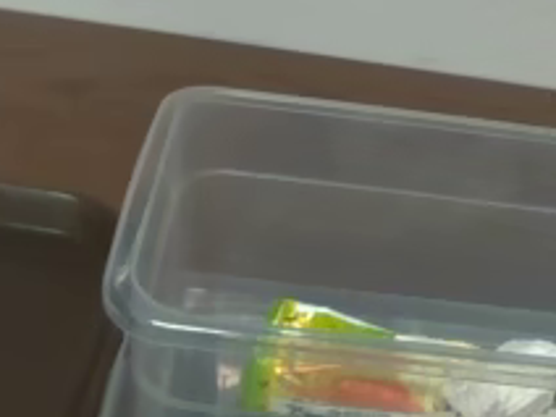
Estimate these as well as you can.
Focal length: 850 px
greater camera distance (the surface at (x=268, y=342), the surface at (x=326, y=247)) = The surface at (x=326, y=247).
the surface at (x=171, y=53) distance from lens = 22.8 inches.
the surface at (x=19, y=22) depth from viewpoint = 23.1 inches.
